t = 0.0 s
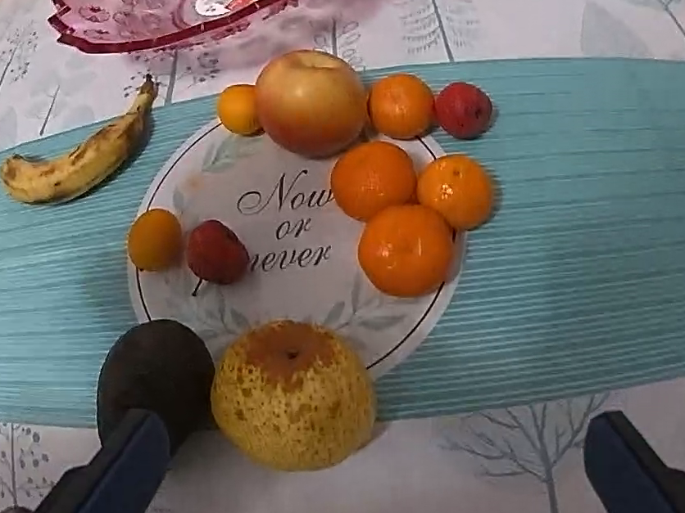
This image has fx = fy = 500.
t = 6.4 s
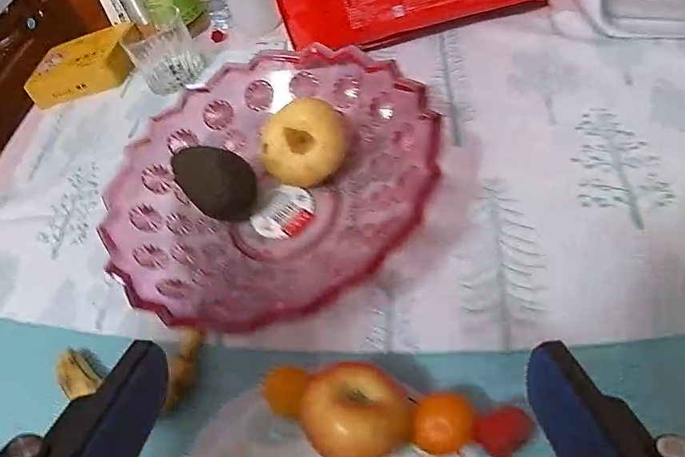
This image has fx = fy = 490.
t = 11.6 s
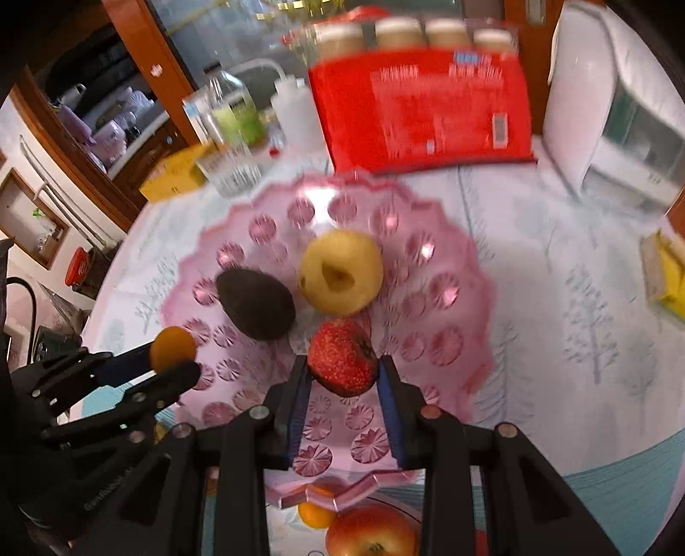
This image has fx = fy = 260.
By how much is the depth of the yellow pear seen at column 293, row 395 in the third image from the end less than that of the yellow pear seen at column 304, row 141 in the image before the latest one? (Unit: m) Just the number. 0.196
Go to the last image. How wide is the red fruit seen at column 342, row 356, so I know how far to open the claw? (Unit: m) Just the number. 0.029
